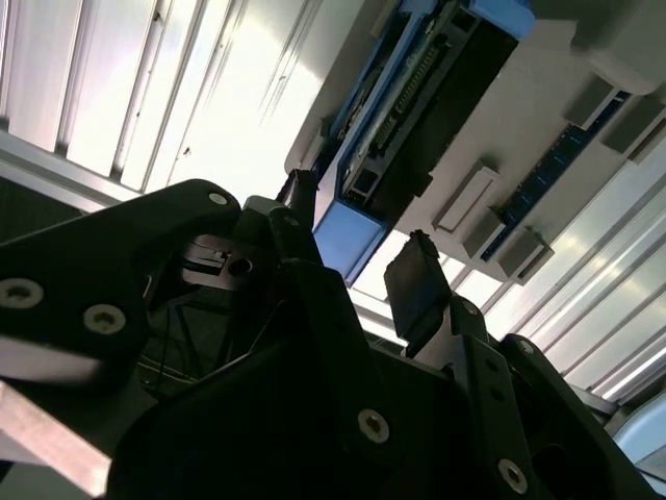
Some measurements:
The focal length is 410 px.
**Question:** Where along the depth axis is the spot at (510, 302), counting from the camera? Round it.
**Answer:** 36 cm

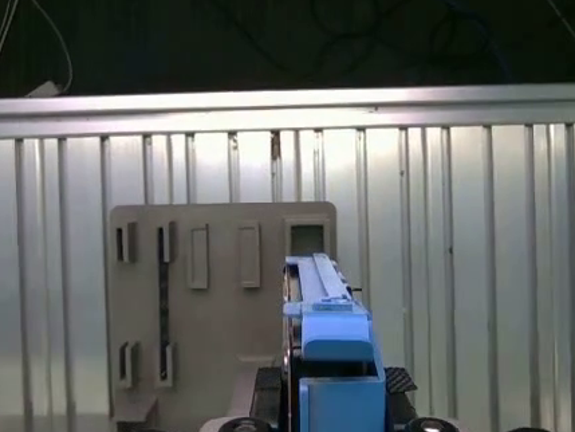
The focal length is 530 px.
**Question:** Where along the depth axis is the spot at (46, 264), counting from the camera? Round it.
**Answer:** 50 cm

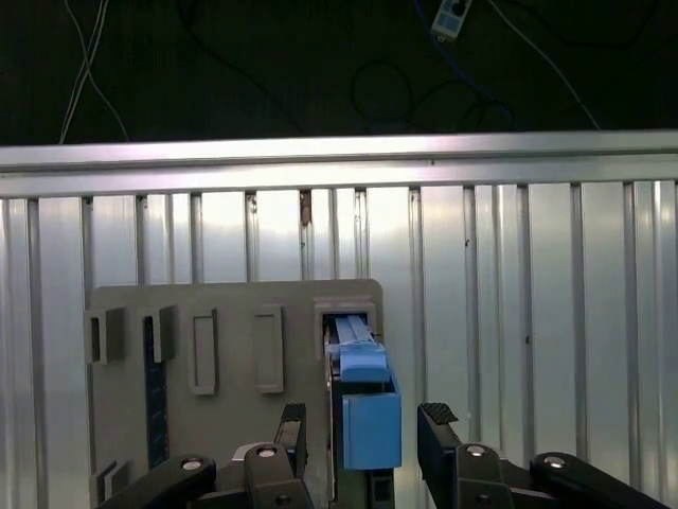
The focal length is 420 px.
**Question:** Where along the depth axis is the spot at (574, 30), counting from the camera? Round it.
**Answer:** 115 cm

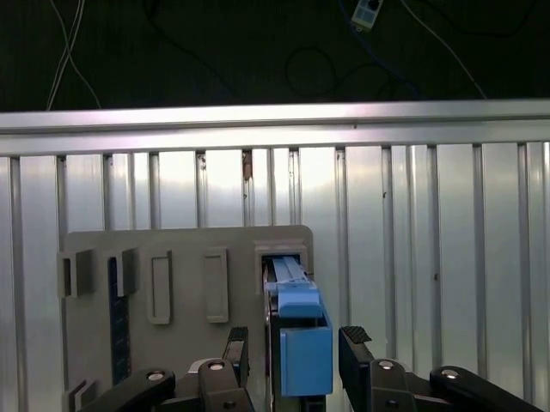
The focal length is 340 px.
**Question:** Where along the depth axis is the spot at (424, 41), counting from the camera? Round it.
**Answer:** 113 cm

